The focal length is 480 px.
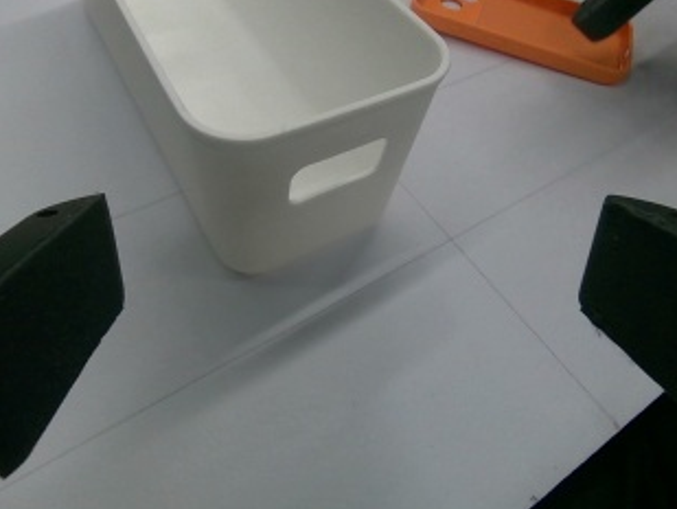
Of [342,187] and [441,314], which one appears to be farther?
[441,314]

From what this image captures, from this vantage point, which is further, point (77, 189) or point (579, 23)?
point (579, 23)

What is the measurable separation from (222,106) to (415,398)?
7.50 inches

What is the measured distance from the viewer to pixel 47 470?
16.6 cm

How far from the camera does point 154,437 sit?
17.6 cm

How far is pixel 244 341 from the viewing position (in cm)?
20.1

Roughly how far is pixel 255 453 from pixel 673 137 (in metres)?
0.31

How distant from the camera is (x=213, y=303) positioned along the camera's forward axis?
208mm

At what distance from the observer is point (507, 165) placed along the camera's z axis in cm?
27.4

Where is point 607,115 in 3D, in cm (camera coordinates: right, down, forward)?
(17.2, -8.9, 30.8)

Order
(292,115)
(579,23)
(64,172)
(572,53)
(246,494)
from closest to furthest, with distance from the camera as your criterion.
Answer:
(246,494) → (64,172) → (292,115) → (579,23) → (572,53)

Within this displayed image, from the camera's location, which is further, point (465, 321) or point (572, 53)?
point (572, 53)

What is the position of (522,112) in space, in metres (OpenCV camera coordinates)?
(0.114, -0.088, 0.300)

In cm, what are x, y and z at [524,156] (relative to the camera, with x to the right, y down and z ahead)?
(10.8, -5.7, 27.9)

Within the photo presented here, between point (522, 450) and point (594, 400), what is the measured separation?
4.2cm

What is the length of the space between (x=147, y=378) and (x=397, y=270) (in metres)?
0.12

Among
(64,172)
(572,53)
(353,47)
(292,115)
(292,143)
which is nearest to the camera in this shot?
(292,143)

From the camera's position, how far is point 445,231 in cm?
24.4

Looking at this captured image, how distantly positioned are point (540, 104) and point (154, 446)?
0.29 metres

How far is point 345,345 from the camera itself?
20.5cm

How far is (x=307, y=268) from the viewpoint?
223 mm

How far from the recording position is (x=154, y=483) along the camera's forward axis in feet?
0.55

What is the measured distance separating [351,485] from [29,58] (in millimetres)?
300
